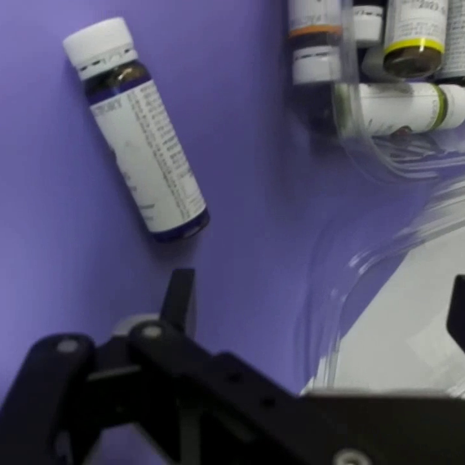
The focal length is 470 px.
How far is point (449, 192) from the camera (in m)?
0.284
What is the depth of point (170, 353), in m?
0.106
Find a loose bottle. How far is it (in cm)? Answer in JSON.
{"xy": [150, 157], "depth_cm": 16.4}
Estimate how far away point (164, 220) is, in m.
0.172
